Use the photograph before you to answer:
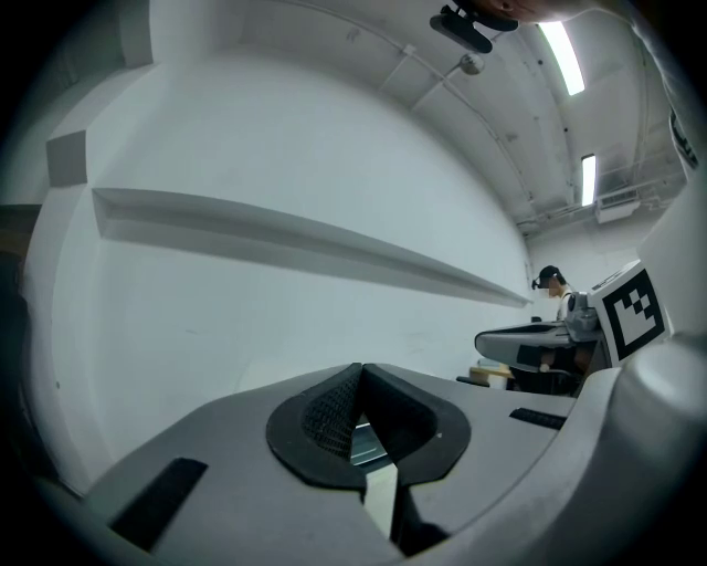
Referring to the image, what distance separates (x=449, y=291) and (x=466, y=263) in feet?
0.786

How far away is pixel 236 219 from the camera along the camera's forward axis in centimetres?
53.6

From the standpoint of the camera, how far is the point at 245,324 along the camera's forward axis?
0.532m

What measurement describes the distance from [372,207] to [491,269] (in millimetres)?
1365

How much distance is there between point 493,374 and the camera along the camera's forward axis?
991 millimetres

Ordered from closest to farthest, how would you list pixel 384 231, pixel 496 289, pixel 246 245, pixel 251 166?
pixel 251 166 < pixel 246 245 < pixel 384 231 < pixel 496 289

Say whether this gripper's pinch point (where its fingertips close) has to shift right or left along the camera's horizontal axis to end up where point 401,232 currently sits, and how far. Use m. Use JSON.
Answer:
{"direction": "right", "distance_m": 0.200}

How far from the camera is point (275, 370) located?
0.553 m

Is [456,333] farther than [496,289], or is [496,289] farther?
[496,289]

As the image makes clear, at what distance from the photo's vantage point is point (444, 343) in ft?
3.438

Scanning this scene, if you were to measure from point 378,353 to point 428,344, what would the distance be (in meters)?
0.384

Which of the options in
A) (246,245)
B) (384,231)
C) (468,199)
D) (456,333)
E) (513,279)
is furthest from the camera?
(513,279)

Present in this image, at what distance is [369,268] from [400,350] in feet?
1.555

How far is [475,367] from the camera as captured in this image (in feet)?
3.800

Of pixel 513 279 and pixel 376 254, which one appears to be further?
pixel 513 279

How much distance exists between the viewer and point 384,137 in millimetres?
853

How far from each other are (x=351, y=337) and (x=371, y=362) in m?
0.165

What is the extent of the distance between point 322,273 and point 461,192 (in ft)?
4.717

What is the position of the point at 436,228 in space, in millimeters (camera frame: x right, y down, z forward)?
(477, -327, 930)

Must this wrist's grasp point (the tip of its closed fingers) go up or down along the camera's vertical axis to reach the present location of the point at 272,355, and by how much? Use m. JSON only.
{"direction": "down", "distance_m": 0.221}

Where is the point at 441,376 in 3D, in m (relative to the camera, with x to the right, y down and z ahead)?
(0.574, 0.649, 0.994)

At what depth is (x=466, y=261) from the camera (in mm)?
1069

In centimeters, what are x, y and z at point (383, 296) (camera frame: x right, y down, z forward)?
(13.4, 7.4, 84.9)

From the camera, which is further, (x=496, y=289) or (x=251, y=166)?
(x=496, y=289)

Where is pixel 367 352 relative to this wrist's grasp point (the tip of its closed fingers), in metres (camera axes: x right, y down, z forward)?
(0.037, 0.276, 0.643)

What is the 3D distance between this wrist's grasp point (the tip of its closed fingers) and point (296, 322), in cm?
57.9

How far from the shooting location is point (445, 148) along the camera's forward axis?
134.2cm
